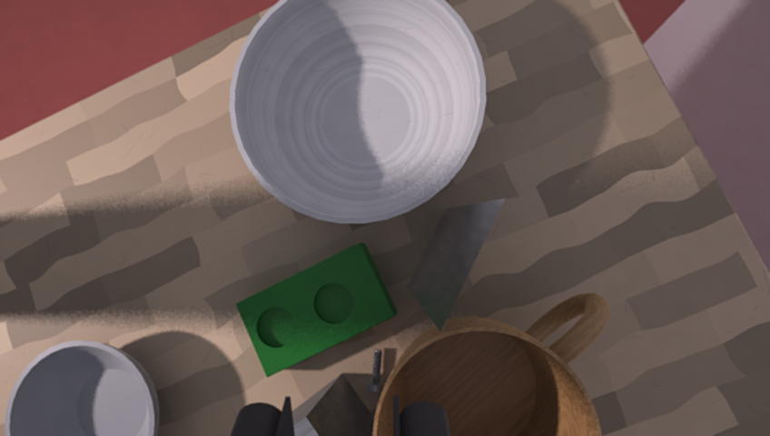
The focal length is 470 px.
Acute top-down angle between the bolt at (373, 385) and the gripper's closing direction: 84°
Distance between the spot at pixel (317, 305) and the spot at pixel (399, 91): 139 millimetres
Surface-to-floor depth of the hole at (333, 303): 6 millimetres
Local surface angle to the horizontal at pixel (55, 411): 47°
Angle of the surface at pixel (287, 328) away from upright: 90°
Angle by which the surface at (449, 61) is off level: 57°
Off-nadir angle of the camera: 8°
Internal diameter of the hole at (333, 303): 23 millimetres
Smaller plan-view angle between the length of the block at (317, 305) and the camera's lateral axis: 26°
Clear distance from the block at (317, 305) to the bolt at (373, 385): 13 millimetres
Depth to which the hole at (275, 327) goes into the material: 5 millimetres
